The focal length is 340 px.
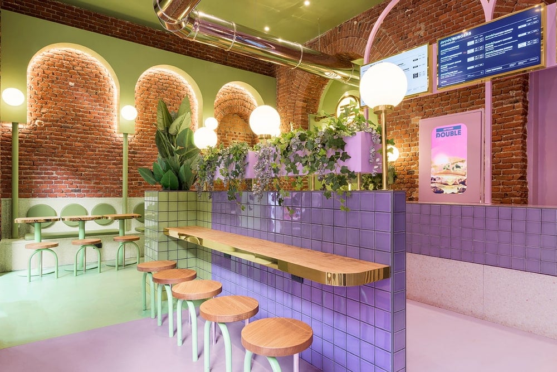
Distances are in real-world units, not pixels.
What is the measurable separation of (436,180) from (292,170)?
12.0 ft

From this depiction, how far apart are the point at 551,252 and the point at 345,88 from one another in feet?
20.7

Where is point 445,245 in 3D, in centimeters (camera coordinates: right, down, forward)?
(163, 58, 334)

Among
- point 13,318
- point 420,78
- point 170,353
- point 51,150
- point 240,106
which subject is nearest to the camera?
point 170,353

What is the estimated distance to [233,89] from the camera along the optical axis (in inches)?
298

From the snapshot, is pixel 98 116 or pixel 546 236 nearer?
pixel 546 236

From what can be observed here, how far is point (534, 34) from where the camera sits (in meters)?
3.21

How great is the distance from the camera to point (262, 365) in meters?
2.28

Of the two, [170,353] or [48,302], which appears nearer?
[170,353]

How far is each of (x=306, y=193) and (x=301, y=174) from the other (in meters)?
0.13

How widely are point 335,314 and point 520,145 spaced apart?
147 inches

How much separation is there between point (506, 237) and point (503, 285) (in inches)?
16.4

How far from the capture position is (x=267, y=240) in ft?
8.56

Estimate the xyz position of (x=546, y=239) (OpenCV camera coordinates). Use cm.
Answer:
(208, 42, 265)

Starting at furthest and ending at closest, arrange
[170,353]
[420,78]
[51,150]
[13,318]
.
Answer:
[51,150] → [420,78] → [13,318] → [170,353]

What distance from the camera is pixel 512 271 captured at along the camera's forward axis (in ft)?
9.33

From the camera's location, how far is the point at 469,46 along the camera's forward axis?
375 centimetres

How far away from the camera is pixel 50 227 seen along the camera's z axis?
5445 mm

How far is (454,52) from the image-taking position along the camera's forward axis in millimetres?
3893

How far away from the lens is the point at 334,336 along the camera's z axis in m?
2.08

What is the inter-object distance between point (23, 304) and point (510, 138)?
5946mm

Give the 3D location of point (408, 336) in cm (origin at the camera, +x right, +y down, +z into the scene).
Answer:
(104, 119, 272)

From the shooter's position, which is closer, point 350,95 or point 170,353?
point 170,353
